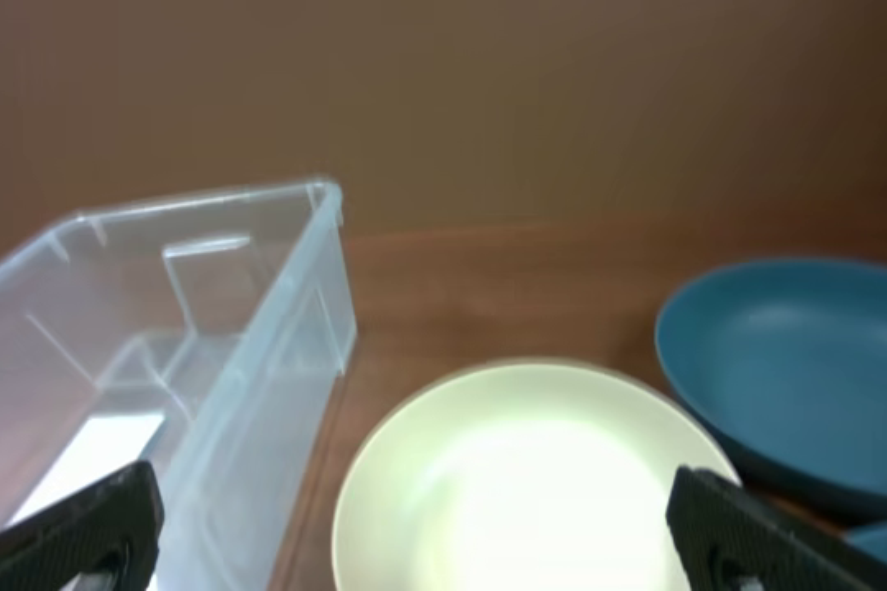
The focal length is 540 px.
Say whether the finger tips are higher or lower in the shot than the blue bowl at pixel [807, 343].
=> In the shot, the finger tips appear lower than the blue bowl at pixel [807, 343].
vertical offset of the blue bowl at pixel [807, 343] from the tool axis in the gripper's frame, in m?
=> The gripper should go 0.118m down.
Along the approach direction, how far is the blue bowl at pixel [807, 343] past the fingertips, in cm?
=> 25.9cm in the pointing direction.
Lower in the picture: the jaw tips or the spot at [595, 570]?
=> In the picture, the spot at [595, 570] appears lower than the jaw tips.
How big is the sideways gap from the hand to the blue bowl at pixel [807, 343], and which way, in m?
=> Estimate: 0.268m to the right.
